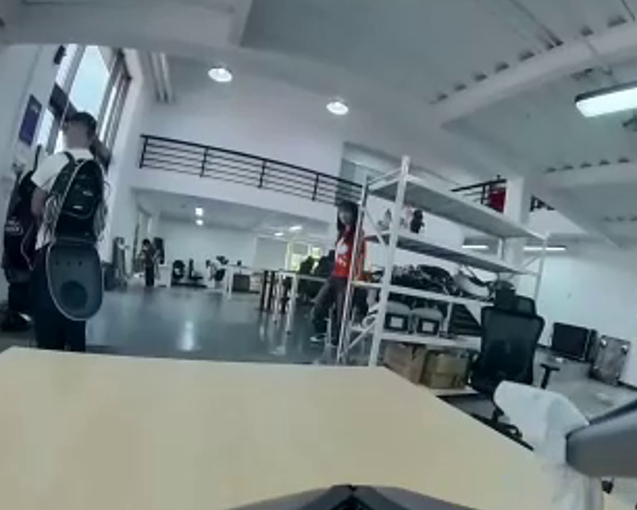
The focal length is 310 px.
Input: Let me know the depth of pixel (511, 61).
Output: 2.04 metres.
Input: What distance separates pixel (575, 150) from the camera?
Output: 2.81 metres.
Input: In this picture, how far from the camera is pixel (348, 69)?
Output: 2.67 metres.
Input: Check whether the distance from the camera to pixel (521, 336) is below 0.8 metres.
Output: No.
